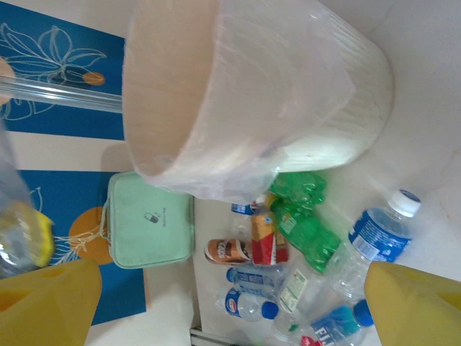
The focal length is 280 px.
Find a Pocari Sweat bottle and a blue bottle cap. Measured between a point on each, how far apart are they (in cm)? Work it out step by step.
Pocari Sweat bottle: at (379, 236), depth: about 33.8 cm
Blue bottle cap: at (362, 313), depth: about 36.9 cm
Gap across the image: about 11.0 cm
Depth gap = 36.9 - 33.8 = 3.1 cm
Total distance = sqrt(gap across the image^2 + depth gap^2) = sqrt(11.0^2 + 3.1^2) = 11.4 cm
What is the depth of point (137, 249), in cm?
73.7
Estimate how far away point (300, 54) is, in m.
0.22
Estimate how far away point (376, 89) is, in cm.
35.4
